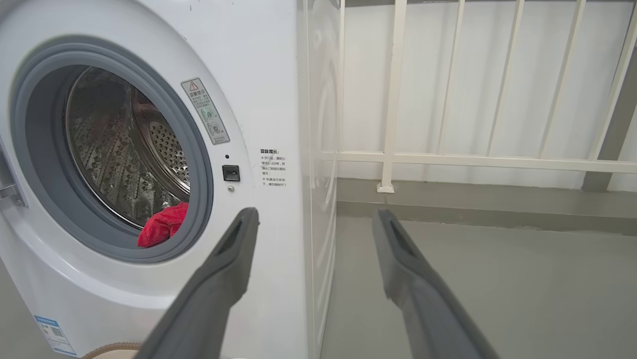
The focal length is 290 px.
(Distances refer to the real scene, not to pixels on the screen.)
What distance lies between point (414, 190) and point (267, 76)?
114.2 cm

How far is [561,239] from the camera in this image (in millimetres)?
1067

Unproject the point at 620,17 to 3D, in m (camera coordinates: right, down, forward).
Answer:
(1.164, -0.624, 1.112)

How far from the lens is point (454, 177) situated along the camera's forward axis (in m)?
1.407

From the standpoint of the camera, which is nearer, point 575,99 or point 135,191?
point 135,191

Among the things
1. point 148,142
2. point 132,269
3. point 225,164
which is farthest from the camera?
point 148,142

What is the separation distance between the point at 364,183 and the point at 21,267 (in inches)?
47.51

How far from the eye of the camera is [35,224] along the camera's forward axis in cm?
47.5

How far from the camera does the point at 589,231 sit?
3.625 feet

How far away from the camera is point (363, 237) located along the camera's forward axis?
43.06 inches

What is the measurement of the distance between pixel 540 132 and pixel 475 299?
2.897ft

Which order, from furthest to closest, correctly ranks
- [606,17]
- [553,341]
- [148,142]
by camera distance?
[606,17] → [148,142] → [553,341]

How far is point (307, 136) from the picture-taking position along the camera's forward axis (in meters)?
0.356

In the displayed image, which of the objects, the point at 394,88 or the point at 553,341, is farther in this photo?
the point at 394,88

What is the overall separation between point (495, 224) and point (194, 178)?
117.7cm

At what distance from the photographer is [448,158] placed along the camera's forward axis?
4.146 ft

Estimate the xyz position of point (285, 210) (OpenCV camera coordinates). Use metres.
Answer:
(-0.043, 0.039, 0.364)

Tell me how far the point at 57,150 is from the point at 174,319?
0.601 meters

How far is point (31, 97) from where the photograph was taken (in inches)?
15.46

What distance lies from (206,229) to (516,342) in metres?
0.743

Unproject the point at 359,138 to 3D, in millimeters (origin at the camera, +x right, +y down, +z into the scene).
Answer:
(182, -188, 1350)

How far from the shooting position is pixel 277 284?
0.408 m

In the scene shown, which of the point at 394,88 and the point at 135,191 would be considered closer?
the point at 135,191
